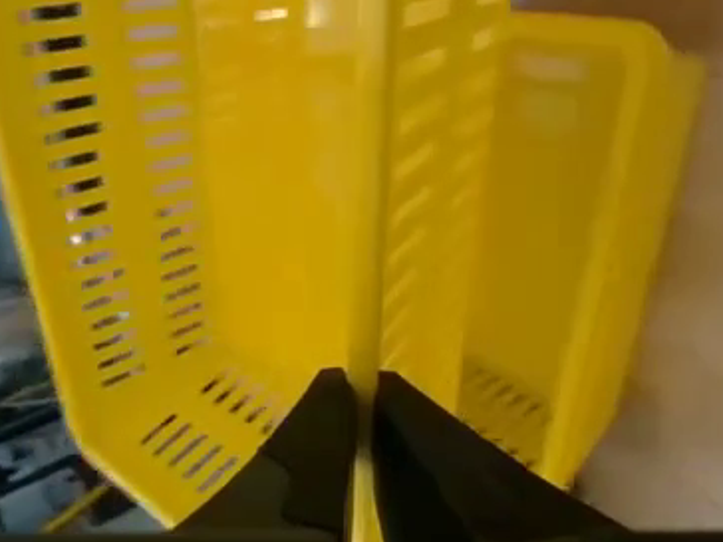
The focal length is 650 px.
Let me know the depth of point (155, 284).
0.209 metres.
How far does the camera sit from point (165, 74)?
0.193 metres.
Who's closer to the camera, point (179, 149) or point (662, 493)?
Point (179, 149).
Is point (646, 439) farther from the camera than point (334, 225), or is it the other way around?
Point (646, 439).
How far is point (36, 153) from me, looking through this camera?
0.169 metres.
